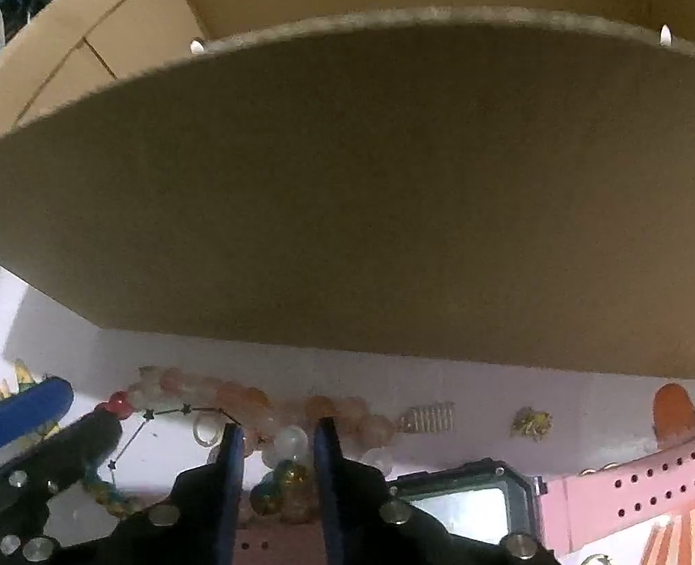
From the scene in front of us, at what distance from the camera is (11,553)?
0.156 ft

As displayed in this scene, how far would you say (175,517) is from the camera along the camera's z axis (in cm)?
6.7

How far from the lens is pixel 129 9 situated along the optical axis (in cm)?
14.7

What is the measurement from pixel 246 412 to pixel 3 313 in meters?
0.166

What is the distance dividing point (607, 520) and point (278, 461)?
99mm

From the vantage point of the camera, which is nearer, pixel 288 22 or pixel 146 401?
pixel 146 401

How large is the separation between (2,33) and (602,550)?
6.567 ft

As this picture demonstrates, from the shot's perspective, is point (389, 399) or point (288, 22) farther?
point (288, 22)

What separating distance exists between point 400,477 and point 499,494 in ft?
0.092

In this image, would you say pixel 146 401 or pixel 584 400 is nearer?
pixel 584 400

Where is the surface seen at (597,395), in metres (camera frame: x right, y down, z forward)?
(0.073, 0.029, 0.102)

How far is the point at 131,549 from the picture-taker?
0.183 feet

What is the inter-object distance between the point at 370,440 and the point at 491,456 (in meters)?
0.034

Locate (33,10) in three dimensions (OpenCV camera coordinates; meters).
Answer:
(-1.269, -1.278, 1.162)

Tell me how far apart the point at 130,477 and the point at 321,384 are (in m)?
0.075

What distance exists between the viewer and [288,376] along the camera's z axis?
125 mm

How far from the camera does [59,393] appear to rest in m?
0.134

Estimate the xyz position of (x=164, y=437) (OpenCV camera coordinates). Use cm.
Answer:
(-6.0, 5.2, 12.4)

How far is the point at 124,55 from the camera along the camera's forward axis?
5.92 inches

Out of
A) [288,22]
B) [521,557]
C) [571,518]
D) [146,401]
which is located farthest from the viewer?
[288,22]

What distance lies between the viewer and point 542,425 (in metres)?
0.102

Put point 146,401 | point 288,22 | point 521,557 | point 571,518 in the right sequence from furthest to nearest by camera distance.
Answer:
1. point 288,22
2. point 146,401
3. point 571,518
4. point 521,557

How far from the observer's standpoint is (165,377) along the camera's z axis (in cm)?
13.3
